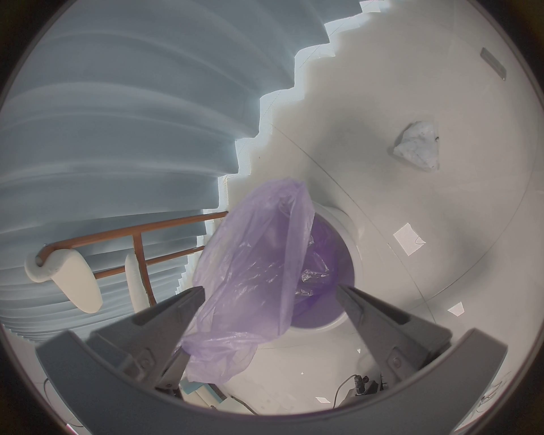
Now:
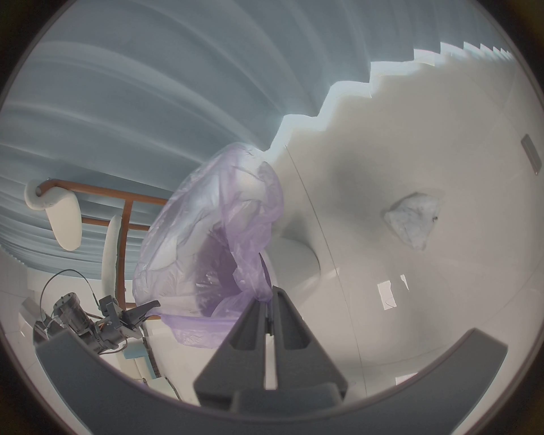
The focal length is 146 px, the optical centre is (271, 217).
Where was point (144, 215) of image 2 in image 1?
[157, 246]
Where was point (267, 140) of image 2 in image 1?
[255, 125]
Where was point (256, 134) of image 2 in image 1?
[243, 122]
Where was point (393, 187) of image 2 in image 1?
[390, 125]
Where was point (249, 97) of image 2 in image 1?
[224, 88]
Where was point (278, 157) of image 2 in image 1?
[269, 137]
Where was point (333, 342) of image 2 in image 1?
[391, 287]
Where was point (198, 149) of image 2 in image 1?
[190, 156]
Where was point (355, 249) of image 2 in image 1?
[379, 192]
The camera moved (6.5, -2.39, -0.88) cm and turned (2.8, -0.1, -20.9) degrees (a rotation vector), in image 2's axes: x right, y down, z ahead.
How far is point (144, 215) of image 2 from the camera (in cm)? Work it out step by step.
Match in image 1: (157, 246)
Lens distortion: too large to triangulate
Estimated depth ≈ 58.6 cm
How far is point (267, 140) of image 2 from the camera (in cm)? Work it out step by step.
Match in image 1: (255, 125)
Lens distortion: too large to triangulate
Estimated depth ≈ 46.1 cm
